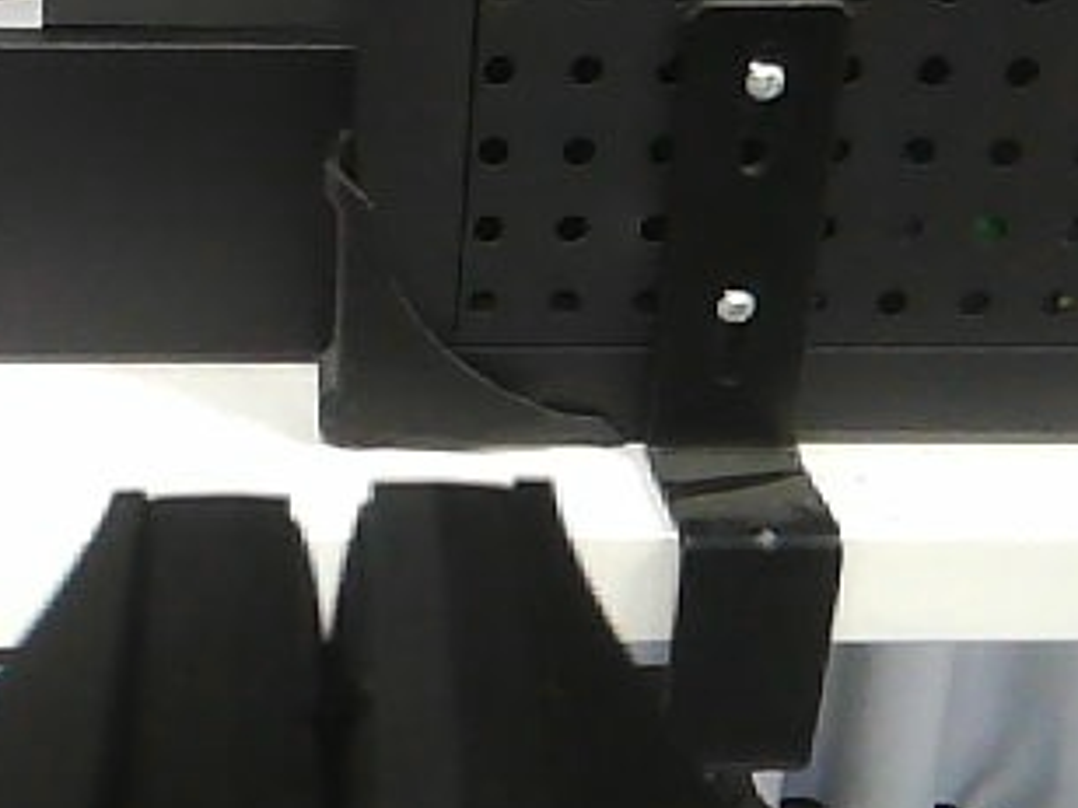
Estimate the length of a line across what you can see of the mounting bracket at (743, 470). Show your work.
True size ≈ 14.8 cm
Opposite edges: (741, 767), (747, 5)
Size in the image = √((747 − 741)² + (767 − 5)²) = 762 px
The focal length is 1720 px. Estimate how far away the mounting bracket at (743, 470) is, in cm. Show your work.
Depth = focal length × true size ÷ size in the image = 1720 × 14.8 ÷ 762 = 33.4 cm
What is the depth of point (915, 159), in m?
0.329
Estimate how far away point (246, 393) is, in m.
0.367
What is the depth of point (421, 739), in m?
0.086
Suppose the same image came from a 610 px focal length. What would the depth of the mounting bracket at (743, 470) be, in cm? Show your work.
Depth = focal length × true size ÷ size in the image = 610 × 14.8 ÷ 762 = 11.8 cm
